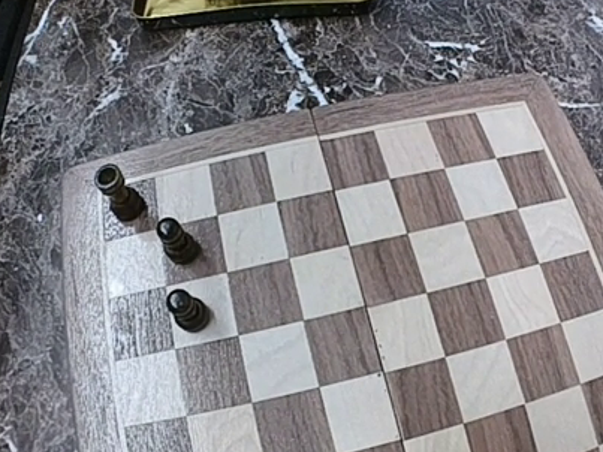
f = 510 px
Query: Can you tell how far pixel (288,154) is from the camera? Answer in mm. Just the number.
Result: 263
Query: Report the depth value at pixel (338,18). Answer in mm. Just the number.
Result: 345
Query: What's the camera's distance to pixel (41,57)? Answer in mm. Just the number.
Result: 343
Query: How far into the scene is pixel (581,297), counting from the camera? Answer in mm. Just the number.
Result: 221
